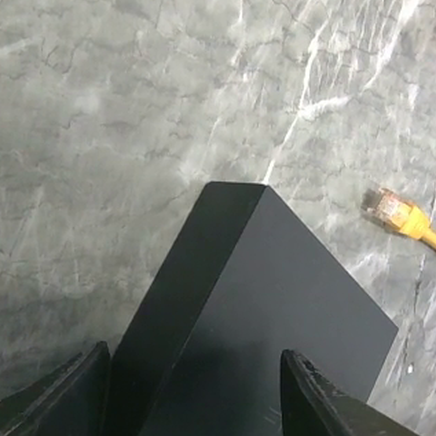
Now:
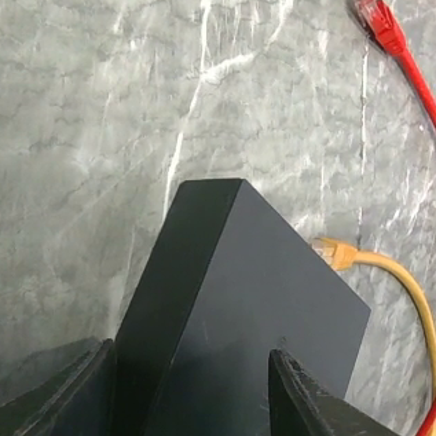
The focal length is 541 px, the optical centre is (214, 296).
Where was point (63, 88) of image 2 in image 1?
[181, 107]
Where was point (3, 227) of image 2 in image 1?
[111, 220]
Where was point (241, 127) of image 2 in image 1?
[326, 162]
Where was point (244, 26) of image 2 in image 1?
[343, 72]
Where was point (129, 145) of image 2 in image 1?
[227, 164]
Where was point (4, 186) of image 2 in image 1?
[119, 185]
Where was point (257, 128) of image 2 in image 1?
[341, 166]
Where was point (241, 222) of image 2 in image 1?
moved
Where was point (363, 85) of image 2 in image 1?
out of view
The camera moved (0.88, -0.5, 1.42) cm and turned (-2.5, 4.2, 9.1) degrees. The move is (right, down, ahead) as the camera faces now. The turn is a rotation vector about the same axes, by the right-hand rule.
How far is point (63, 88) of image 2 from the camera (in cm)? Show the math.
Match in image 1: (181, 107)
Lens distortion: small
With the camera's turn undone = (181, 107) rotated by (2.5, -4.2, -9.1) degrees = (108, 89)
Parallax in x = 108 − 63 = 45 px
Pixels from centre = 108 − 214 = -106 px
Depth = (focal length × move right − pixels from centre × move ahead) / parallax = (541 × 0.88 − (-106) × 1.42) / 45 = (476.08 − (-150.52)) / 45 = 626.6 / 45 = 13.9 cm
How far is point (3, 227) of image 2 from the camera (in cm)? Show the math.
Match in image 1: (111, 220)
Lens distortion: small
With the camera's turn undone = (111, 220) rotated by (2.5, -4.2, -9.1) degrees = (56, 215)
Parallax in x = 56 − 3 = 53 px
Pixels from centre = 56 − 214 = -158 px
Depth = (focal length × move right − pixels from centre × move ahead) / parallax = (541 × 0.88 − (-158) × 1.42) / 53 = (476.08 − (-224.36)) / 53 = 700.44 / 53 = 13.2 cm
